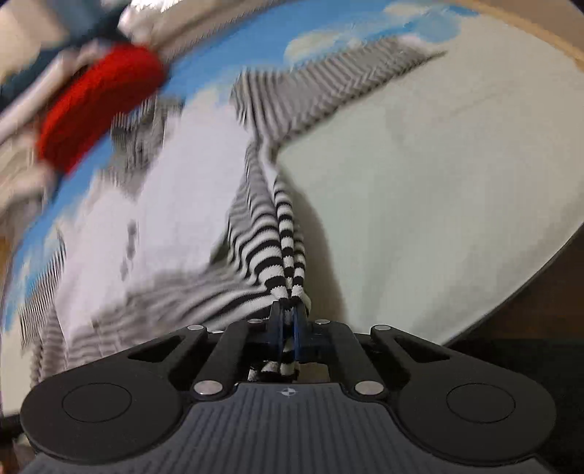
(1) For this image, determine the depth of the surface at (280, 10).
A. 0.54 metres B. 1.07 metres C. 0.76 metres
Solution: C
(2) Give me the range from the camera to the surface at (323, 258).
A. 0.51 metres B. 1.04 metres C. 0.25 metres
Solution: C
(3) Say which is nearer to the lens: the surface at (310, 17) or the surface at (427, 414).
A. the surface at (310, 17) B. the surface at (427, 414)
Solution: B
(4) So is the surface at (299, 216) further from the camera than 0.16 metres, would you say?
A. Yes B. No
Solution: A
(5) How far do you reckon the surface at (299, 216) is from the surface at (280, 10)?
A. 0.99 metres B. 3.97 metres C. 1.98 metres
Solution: A
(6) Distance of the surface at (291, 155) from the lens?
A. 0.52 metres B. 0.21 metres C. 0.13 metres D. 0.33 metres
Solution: D
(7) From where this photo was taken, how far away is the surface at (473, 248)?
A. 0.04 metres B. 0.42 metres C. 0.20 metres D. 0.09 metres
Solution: C
